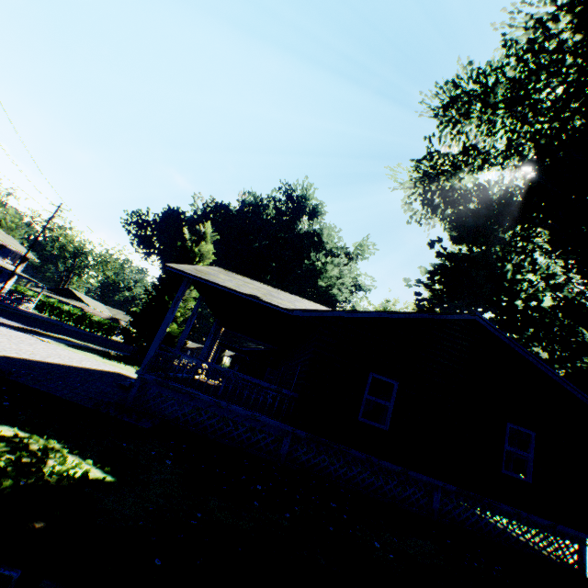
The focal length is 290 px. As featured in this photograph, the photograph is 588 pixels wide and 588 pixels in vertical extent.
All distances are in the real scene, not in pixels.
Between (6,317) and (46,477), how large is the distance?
27086 mm

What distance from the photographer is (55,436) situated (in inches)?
205

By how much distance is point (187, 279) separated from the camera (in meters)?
10.2

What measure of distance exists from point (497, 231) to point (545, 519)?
1268 cm

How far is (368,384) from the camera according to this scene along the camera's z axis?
9.88 meters

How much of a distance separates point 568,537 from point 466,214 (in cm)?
1461

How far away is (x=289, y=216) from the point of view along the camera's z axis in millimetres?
60812

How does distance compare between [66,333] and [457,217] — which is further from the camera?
[66,333]

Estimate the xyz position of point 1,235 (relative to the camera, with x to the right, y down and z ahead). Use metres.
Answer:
(-45.10, -8.99, 45.31)

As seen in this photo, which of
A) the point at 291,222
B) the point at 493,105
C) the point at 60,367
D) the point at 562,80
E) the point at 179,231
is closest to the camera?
the point at 60,367

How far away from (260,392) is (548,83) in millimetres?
28324

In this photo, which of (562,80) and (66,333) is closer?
(562,80)

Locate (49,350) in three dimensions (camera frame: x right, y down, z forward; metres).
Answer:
(-12.00, 2.77, 14.41)

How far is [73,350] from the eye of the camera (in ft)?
58.7

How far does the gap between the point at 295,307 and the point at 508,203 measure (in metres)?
12.8

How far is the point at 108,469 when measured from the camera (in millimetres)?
4605

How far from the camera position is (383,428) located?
9.53 m

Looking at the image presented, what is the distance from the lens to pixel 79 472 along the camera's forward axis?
14.2ft

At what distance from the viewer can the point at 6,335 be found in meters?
14.2

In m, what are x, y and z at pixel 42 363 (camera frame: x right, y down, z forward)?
(-9.30, 2.57, 10.88)

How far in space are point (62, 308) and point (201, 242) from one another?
4281 centimetres

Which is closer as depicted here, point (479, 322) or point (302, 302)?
point (479, 322)

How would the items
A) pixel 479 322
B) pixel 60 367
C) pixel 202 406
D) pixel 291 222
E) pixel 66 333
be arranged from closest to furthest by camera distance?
pixel 202 406, pixel 479 322, pixel 60 367, pixel 66 333, pixel 291 222
